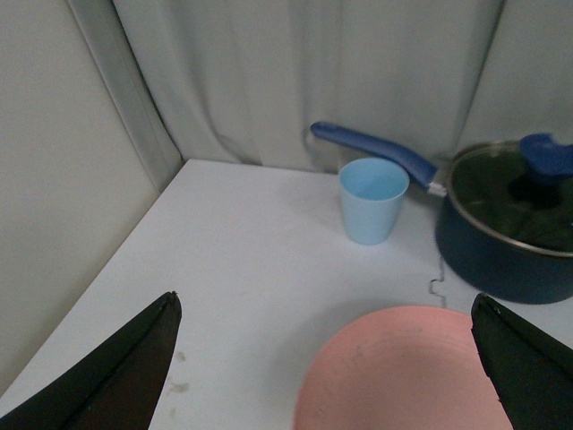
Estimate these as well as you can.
Along the approach direction, how far must the gripper still advance to reach the pink plate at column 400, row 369?
Options: 9 centimetres | 14 centimetres | 22 centimetres | 5 centimetres

14 centimetres

left/right distance from the fingertips to the pink plate
Options: 10 centimetres to the right | 10 centimetres to the left

10 centimetres to the right

In the camera on the hand, the pink plate is how much up or down from the gripper center line?
Options: 21 centimetres down | 21 centimetres up

21 centimetres down

